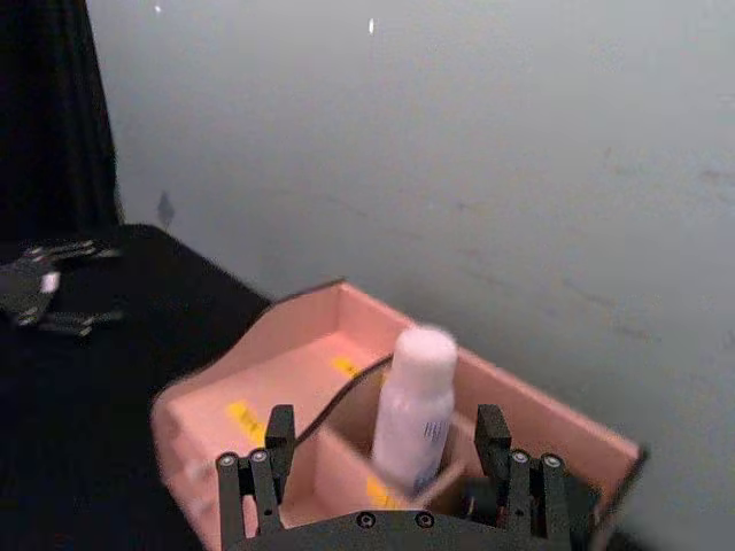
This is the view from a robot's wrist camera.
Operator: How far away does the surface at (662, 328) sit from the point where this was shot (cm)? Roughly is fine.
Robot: In this image, the depth of the surface at (662, 328) is roughly 32 centimeters.
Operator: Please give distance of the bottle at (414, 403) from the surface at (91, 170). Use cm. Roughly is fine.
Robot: In the real scene, the bottle at (414, 403) and the surface at (91, 170) are separated by 93 centimeters, point to point.
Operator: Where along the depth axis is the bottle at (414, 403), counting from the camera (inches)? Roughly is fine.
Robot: From the lens, the bottle at (414, 403) is about 10 inches away.
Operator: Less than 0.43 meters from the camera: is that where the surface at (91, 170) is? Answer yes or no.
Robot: no
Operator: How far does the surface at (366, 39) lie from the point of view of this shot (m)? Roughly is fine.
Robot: The estimated depth of the surface at (366, 39) from the camera is 0.43 meters.
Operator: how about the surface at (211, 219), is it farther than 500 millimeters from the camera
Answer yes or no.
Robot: yes
